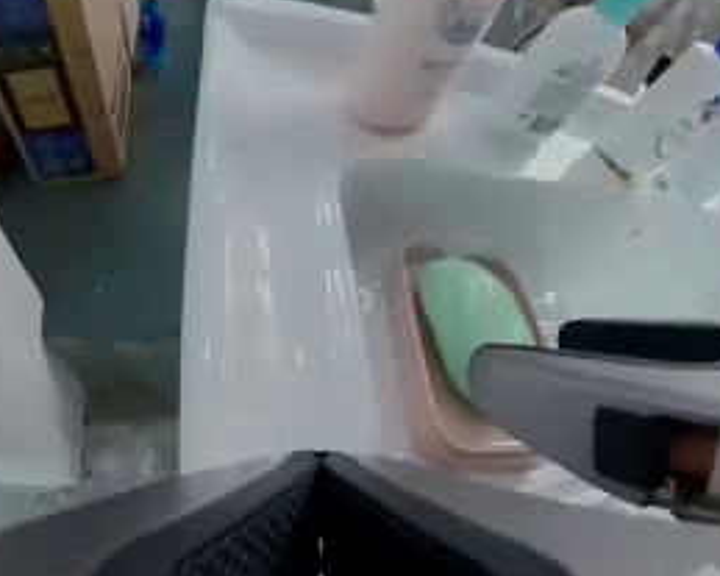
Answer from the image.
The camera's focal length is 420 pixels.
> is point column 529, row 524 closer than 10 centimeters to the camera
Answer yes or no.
Yes
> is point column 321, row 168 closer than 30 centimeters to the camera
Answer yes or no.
Yes
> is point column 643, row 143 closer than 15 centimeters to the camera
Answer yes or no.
No
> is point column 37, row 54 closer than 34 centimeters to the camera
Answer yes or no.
No
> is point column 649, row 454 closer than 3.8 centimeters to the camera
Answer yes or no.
No
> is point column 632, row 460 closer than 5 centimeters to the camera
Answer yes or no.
No
